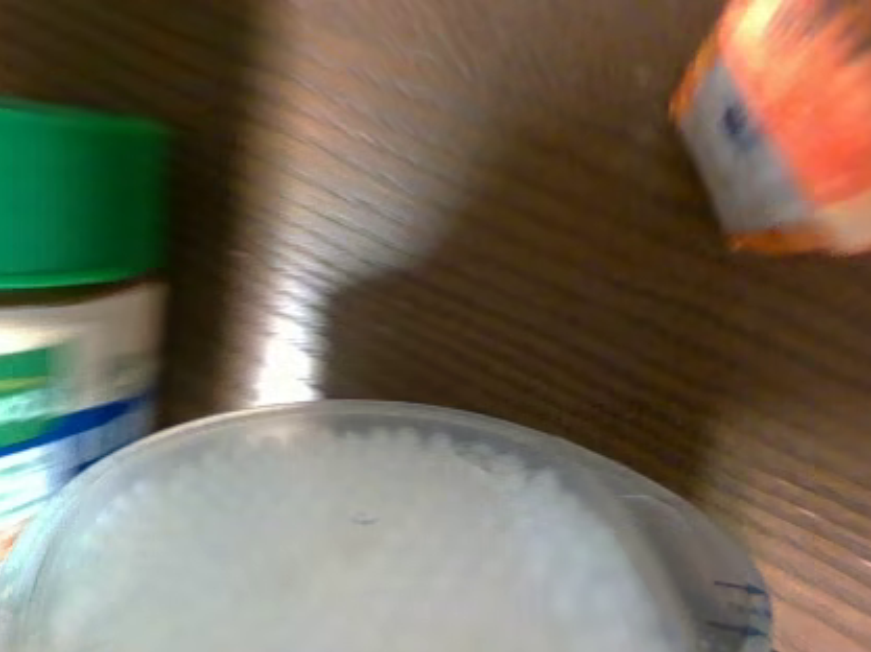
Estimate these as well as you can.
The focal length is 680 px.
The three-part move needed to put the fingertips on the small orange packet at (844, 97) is 0.040 meters right, 0.069 meters up and 0.014 meters back.
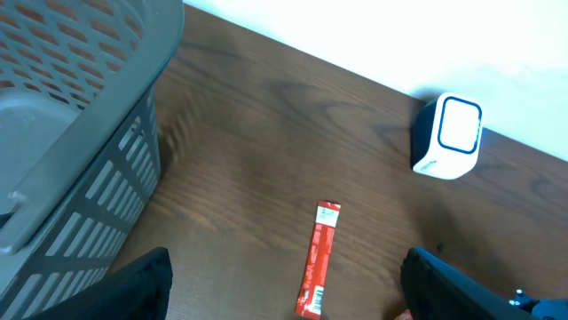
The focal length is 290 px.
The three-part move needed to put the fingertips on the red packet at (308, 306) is 0.030 meters right, 0.266 meters down and 0.184 meters forward.
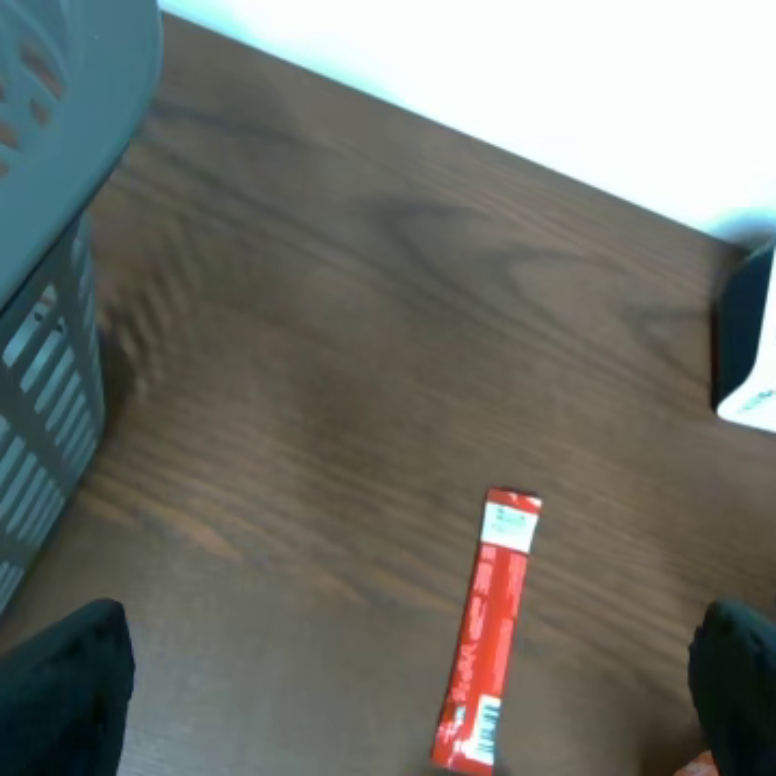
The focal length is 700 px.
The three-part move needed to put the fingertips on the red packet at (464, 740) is 0.030 meters right, 0.266 meters down and 0.185 meters forward.
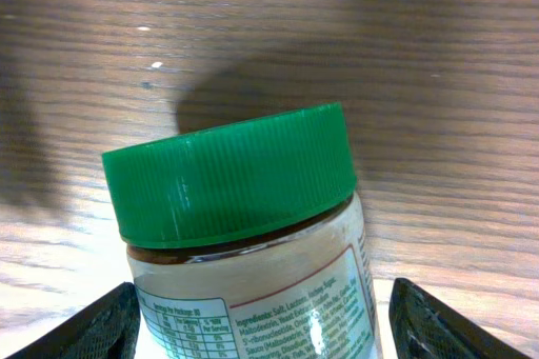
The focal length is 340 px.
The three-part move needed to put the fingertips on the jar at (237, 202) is 0.004 meters left, 0.041 meters up and 0.013 meters back.
